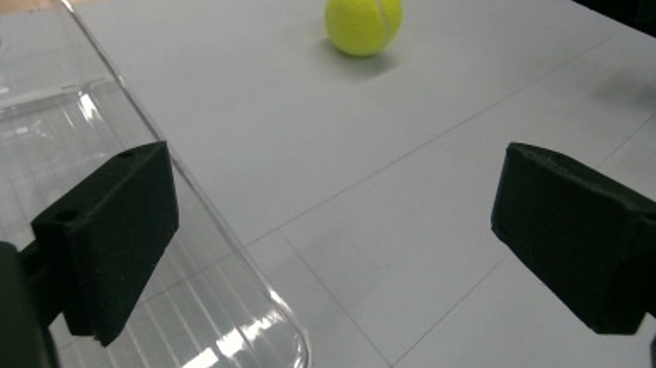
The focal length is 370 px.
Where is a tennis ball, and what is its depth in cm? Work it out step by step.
Location: (363, 14)
Edge pixels: (326, 22), (399, 22)
Span in the image = 399 − 326 = 73 px
Actual span ≈ 6.0 cm
Distance from the camera = focal length × actual span ÷ span in the image = 370 × 6.0 ÷ 73 = 30.4 cm
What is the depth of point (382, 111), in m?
0.290
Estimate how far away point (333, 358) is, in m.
0.167
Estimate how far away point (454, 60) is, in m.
0.360
